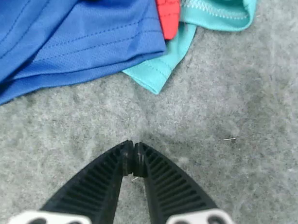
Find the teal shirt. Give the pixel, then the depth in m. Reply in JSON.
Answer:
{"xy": [159, 73], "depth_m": 0.139}

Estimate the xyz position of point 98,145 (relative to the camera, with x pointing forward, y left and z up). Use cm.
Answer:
(13.5, 3.1, -2.0)

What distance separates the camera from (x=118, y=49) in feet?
0.454

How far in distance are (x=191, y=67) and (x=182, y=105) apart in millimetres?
26

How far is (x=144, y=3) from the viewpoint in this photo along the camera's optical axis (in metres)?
0.138

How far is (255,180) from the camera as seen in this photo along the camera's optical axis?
139 mm

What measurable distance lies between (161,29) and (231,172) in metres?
0.101

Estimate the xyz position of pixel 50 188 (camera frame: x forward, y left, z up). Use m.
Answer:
(0.128, 0.057, -0.045)

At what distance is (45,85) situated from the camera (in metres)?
0.135

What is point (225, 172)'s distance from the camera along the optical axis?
13.8cm

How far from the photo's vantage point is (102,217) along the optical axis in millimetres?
81

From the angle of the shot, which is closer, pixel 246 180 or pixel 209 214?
pixel 209 214

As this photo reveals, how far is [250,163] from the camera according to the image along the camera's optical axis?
0.140m

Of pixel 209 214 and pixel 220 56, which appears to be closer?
pixel 209 214

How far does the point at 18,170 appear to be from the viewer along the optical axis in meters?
0.128

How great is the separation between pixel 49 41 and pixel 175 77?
3.23 inches

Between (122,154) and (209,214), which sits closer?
(209,214)

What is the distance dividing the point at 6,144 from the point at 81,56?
0.068 metres
